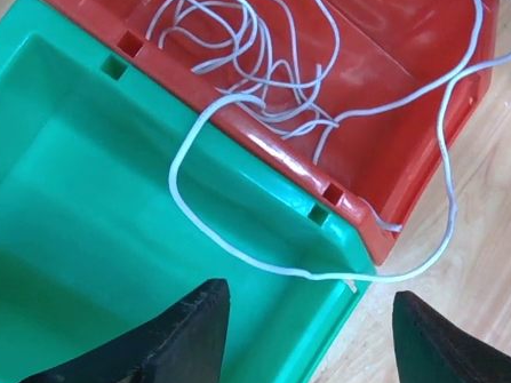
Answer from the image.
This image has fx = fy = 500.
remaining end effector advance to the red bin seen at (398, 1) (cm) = 15.6
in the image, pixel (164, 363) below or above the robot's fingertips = below
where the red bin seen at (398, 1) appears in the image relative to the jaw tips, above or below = above
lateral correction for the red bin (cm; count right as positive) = 3.9
